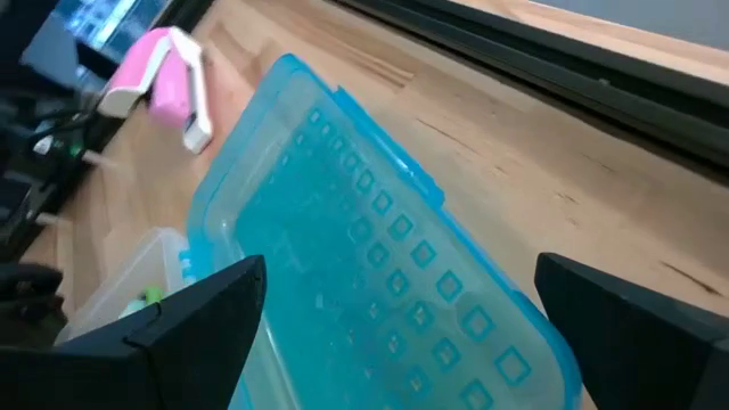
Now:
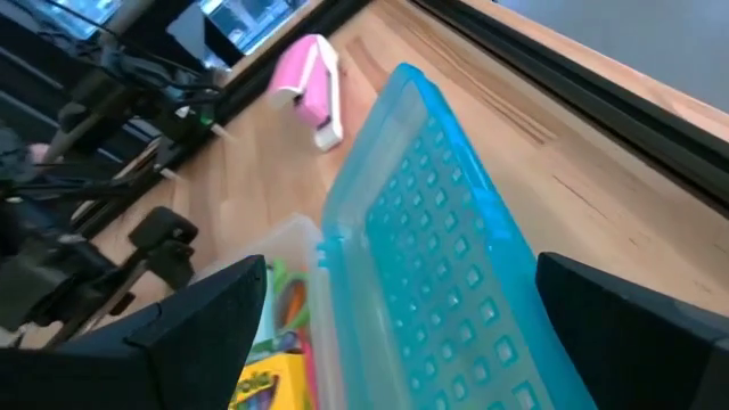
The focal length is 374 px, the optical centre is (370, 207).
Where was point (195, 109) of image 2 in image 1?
[63, 140]
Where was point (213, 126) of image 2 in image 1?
[84, 155]
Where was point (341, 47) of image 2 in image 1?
[205, 37]
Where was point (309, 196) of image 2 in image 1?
[187, 205]
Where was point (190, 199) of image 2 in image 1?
[74, 241]
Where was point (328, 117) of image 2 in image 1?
[193, 114]
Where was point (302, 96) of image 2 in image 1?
[150, 95]
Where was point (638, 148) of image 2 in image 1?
[492, 67]
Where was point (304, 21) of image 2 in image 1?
[164, 18]
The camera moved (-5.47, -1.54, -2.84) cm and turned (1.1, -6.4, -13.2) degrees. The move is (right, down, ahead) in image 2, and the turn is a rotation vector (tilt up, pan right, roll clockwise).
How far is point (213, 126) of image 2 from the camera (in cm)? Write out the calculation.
Same point in image 1: (84, 155)
Lens distortion: small
Without the rotation = (84, 155) rotated by (-1.1, 6.4, 13.2) degrees = (162, 111)
Disparity in x = 162 − 213 = -51 px
Pixels from centre = 162 − 370 = -208 px
Depth = (focal length × move right − pixels from centre × move ahead) / disparity = (374 × (-5.47) − (-208) × (-2.84)) / (-51) = (-2045.78 − 590.72) / (-51) = -2636.5 / (-51) = 51.7 cm
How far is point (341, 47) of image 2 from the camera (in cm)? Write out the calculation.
Same point in image 1: (205, 37)
Lens distortion: small
Without the rotation = (205, 37) rotated by (-1.1, 6.4, 13.2) degrees = (293, 24)
Disparity in x = 293 − 341 = -48 px
Pixels from centre = 293 − 370 = -77 px
Depth = (focal length × move right − pixels from centre × move ahead) / disparity = (374 × (-5.47) − (-77) × (-2.84)) / (-48) = (-2045.78 − 218.68) / (-48) = -2264.46 / (-48) = 47.2 cm
